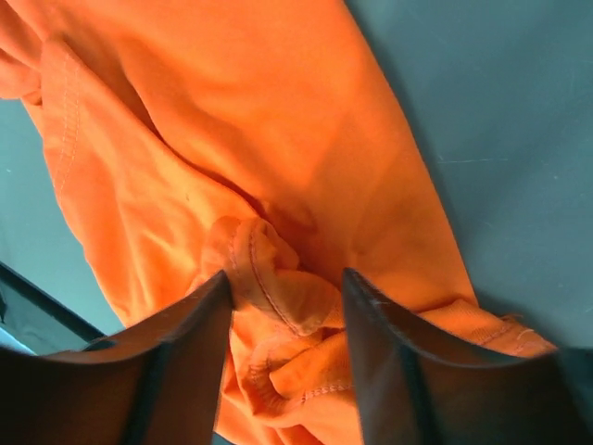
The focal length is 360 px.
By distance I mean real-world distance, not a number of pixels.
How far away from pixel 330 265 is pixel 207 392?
3.15 inches

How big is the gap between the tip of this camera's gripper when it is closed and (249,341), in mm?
46

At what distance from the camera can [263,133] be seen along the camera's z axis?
14.5 cm

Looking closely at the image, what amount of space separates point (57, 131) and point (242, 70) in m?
0.103

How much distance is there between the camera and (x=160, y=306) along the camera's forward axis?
20.5 centimetres

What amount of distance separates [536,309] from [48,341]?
473 millimetres

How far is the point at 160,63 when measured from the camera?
14.5cm

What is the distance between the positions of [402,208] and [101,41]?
0.139 metres

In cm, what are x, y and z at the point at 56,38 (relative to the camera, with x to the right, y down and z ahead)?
(-9.9, -7.7, 14.7)

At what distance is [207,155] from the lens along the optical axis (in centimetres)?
15.2

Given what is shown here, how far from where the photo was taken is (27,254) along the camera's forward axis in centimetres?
32.1

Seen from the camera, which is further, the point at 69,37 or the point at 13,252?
the point at 13,252

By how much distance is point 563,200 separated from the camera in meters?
0.115

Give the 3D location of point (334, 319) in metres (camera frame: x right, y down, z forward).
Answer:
(0.017, 0.042, 0.162)

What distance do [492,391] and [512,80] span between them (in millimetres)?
95

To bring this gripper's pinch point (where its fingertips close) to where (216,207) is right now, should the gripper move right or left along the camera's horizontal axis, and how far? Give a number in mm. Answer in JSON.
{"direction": "left", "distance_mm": 32}

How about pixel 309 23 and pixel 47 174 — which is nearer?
pixel 309 23

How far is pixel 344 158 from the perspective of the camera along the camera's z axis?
0.137 m

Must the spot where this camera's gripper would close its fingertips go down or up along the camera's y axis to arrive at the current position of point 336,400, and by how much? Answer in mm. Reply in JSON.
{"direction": "down", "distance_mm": 54}

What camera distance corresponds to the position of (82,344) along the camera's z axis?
375mm

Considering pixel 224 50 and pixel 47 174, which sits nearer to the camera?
pixel 224 50

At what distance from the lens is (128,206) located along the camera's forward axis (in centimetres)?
17.8

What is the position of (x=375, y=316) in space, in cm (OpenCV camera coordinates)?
(2.1, 2.4, 9.4)

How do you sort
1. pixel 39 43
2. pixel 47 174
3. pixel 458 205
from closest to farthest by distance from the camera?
pixel 458 205 < pixel 39 43 < pixel 47 174

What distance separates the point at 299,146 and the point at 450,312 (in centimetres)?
9.0

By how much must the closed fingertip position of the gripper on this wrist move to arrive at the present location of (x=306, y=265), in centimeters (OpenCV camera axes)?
(0.8, -0.2, 1.8)

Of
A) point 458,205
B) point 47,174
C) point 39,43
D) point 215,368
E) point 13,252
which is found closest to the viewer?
point 215,368
